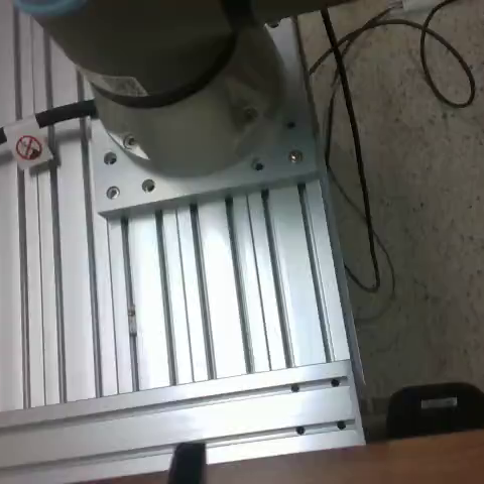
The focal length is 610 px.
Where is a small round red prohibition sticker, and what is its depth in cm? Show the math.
Pixel: (27, 146)
Edge pixels: (16, 147), (41, 147)
Size in pixels = 41 - 16 = 25 px
True size ≈ 2.0 cm
Depth = focal length × true size / size in pixels = 610 × 2.0 / 25 = 48.8 cm
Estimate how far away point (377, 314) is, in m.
1.23
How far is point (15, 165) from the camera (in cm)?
54.8
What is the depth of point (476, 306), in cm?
119.9
